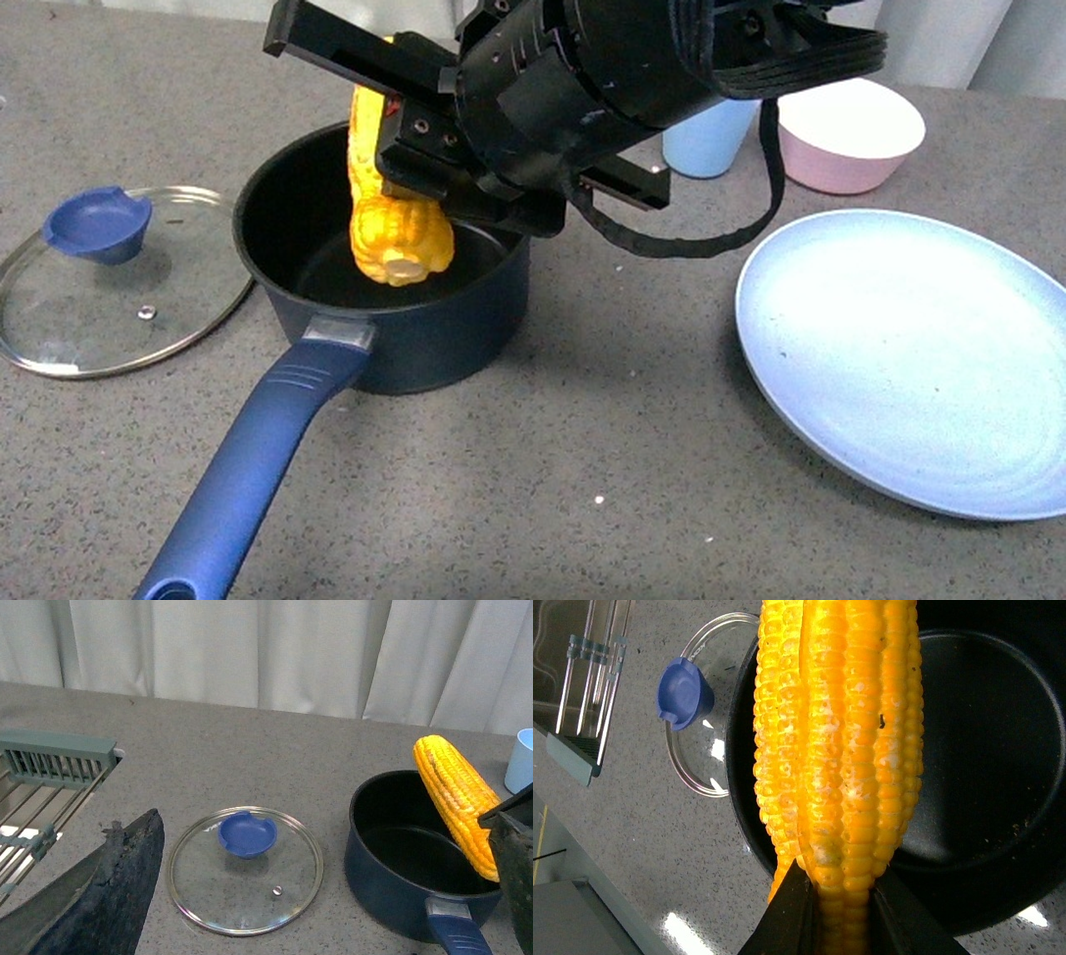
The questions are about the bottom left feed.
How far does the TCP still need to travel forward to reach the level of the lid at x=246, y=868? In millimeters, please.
About 227 mm along the axis.
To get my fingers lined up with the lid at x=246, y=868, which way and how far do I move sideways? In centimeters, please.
From here, 5.5 cm left.
